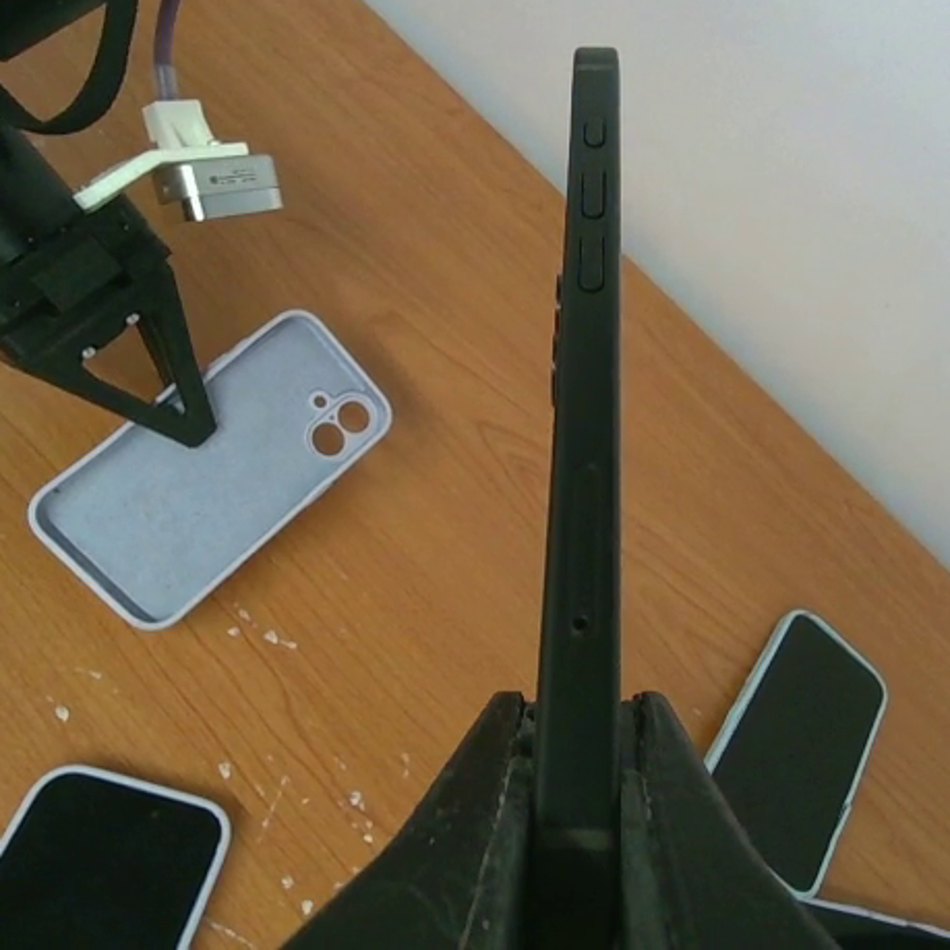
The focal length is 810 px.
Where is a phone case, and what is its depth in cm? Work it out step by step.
Location: (154, 520)
Edges: (83, 578), (344, 349)
Apparent span = √((344 - 83)² + (578 - 349)²) = 347 px
True span ≈ 15.2 cm
Depth = focal length · true span / apparent span = 810 · 15.2 / 347 = 35.5 cm
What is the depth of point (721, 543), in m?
0.496
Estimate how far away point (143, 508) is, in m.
0.348
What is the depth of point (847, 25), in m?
0.434
